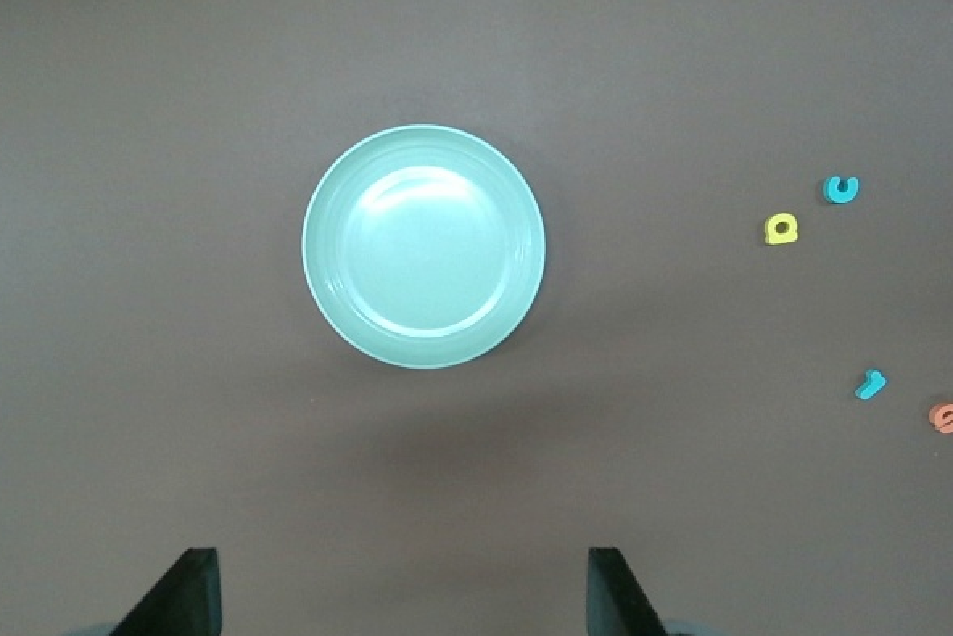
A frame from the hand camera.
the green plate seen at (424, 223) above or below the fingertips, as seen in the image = Above.
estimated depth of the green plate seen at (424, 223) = 52.3 cm.
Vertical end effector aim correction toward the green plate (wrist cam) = Up.
